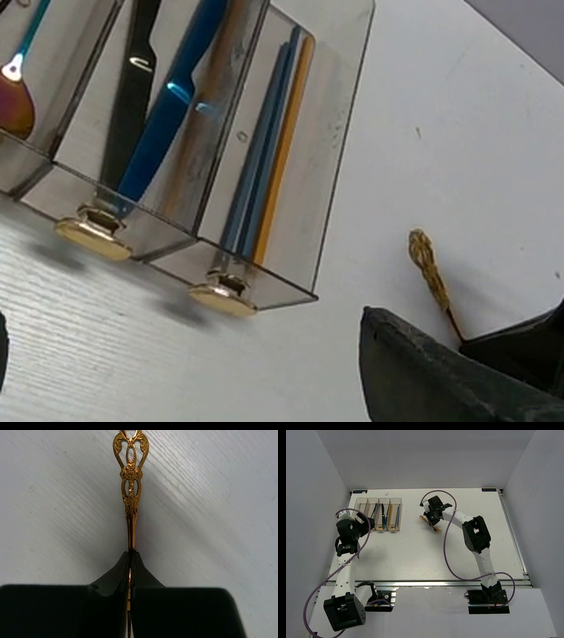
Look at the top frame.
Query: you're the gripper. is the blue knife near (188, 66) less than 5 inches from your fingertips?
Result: Nope
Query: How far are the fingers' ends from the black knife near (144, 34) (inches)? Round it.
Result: About 11 inches
